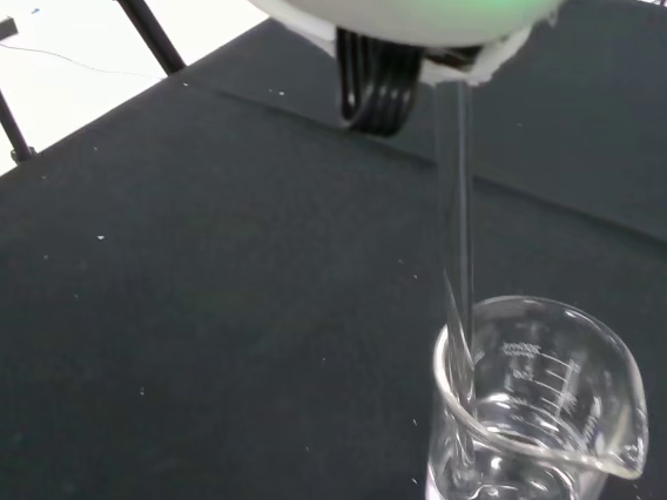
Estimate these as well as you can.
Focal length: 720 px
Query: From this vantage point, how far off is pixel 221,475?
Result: Maybe 0.325 m.
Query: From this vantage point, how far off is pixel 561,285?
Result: Maybe 0.407 m.
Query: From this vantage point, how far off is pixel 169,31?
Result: Maybe 2.202 m.
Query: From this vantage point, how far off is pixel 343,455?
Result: Maybe 0.331 m.
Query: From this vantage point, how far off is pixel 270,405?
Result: Maybe 0.352 m.
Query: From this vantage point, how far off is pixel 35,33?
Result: Maybe 2.175 m.
